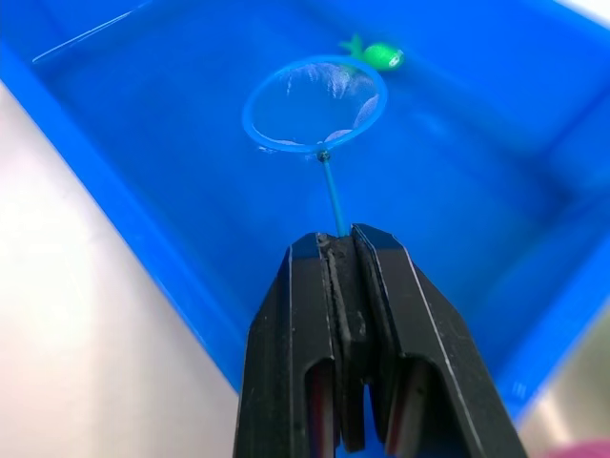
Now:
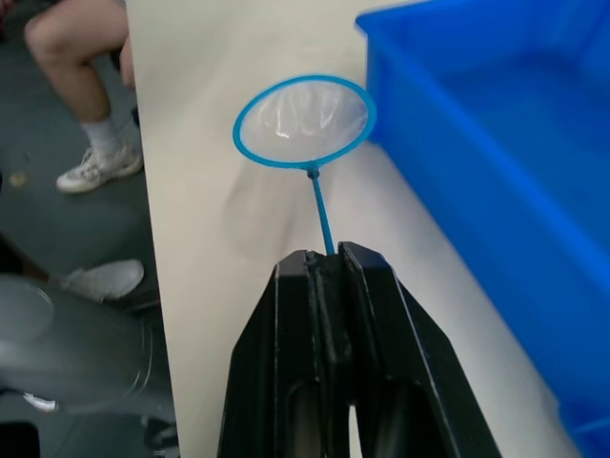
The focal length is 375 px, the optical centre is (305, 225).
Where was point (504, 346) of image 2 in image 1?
[149, 336]
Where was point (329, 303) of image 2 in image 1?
on the gripper
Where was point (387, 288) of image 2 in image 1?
on the gripper
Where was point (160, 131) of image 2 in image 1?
out of view
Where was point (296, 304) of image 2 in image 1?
on the gripper
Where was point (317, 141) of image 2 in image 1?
moved
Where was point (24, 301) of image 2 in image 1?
out of view
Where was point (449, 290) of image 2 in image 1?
[93, 291]
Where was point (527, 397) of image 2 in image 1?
[169, 384]
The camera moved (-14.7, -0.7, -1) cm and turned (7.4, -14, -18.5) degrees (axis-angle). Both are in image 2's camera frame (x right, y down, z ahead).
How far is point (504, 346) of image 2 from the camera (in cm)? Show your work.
In image 1: (149, 336)
Lens distortion: small
Without the rotation = (149, 336) rotated by (-7.4, 14, 18.5) degrees = (210, 339)
Parallax in x = 210 - 504 = -294 px
Pixels from centre = 210 - 305 = -95 px
Depth = (focal length · move right - pixels from centre · move ahead) / parallax = (375 · (-14.7) - (-95) · (-1)) / (-294) = (-5512.5 - 95) / (-294) = -5607.5 / (-294) = 19.1 cm
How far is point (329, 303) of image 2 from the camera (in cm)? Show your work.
In image 1: it moves with the camera, so can't triangulate
Depth by eye ≈ 7.0 cm
